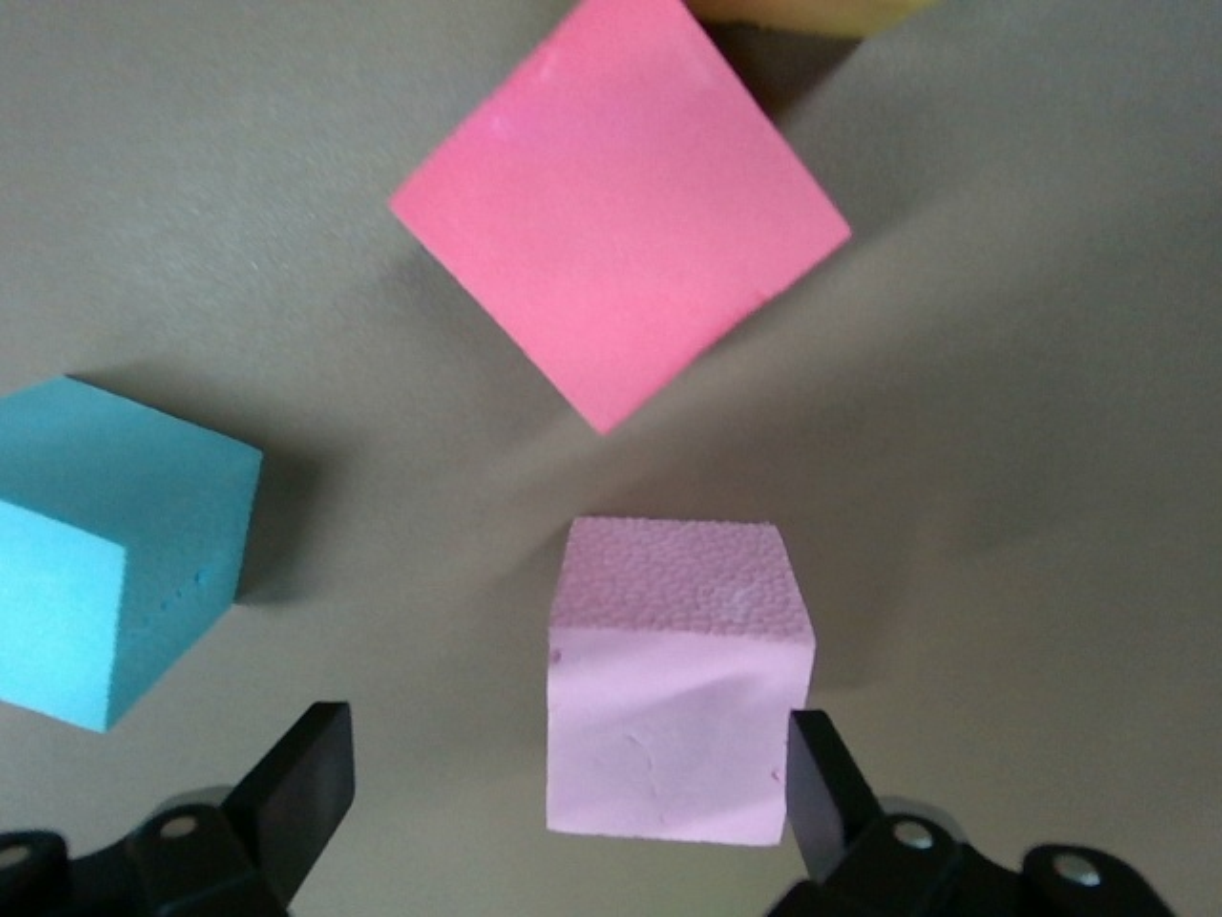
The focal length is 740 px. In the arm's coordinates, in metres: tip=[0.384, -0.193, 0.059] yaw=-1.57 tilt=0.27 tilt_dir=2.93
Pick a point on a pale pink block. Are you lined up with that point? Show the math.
Pale pink block: pixel (671, 709)
Spot straight below the gripper: (575, 717)
Error right in the image ≈ 0.023 m
Error up in the image ≈ 0.002 m
Image right, in the arm's axes = (cos(yaw), sin(yaw)) = (cos(-1.57), sin(-1.57)) = (0.001, -1.000)
Image up, in the arm's axes = (-sin(yaw), cos(yaw)) = (1.000, 0.001)
Move = error right * image right + error up * image up = 0.023 * (0.001, -1.000) + 0.002 * (1.000, 0.001) = (0.002, -0.023) m
Goal = tip + move = (0.384, -0.193) + (0.002, -0.023) = (0.386, -0.216) m
Distance to move = sqrt(0.002^2 + (-0.023)^2) = 0.023 m
Lined up (within 0.02 m)? 0.023 >= 0.02, so no
